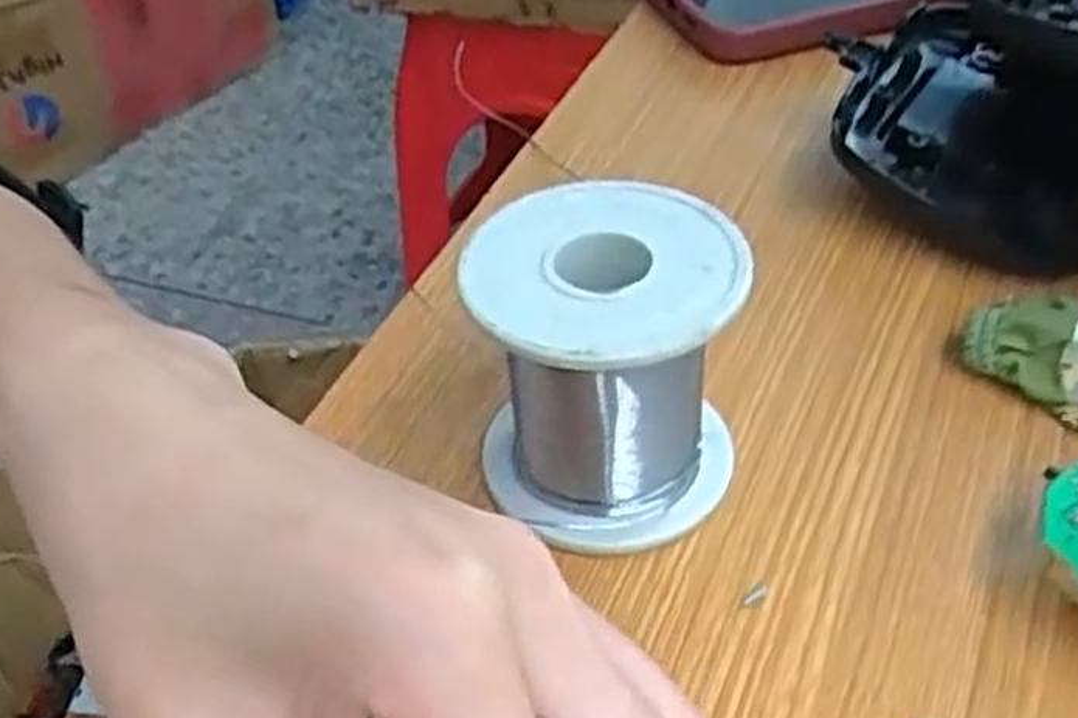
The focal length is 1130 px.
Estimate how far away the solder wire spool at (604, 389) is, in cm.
26.6
